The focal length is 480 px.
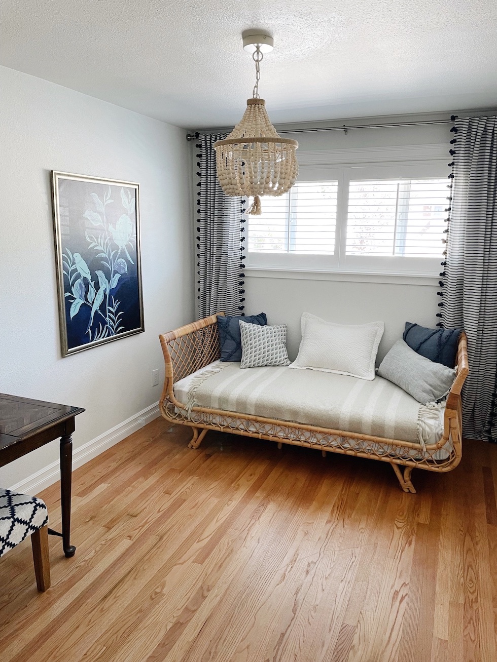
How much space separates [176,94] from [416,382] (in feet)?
7.83

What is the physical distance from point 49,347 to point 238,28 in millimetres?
1997

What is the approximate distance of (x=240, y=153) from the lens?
2.06 meters

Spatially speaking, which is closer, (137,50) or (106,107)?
(137,50)

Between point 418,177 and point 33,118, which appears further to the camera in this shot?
point 418,177

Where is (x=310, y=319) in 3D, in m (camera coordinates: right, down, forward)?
(0.51, -0.10, 3.96)

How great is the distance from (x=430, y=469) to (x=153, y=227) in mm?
2625

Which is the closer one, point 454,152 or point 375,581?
point 375,581

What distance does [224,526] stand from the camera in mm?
2586

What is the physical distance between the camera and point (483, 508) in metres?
2.76

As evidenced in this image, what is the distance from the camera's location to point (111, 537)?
2463mm

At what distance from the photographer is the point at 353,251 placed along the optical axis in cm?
387

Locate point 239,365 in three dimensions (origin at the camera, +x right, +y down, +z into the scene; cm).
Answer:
(-8, 28, 388)

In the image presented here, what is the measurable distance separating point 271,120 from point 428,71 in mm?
1456

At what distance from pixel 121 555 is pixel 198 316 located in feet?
8.16

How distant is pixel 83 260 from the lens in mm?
3078

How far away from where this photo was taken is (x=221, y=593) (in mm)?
2100

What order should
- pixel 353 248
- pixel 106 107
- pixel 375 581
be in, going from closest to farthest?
1. pixel 375 581
2. pixel 106 107
3. pixel 353 248

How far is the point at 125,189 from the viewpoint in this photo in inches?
134

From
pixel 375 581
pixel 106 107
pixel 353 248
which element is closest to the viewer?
pixel 375 581

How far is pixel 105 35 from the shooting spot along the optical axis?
6.77 feet

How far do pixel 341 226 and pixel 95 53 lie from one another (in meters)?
2.22

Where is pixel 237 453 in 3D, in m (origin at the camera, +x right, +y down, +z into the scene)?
(-0.08, 0.88, 3.44)
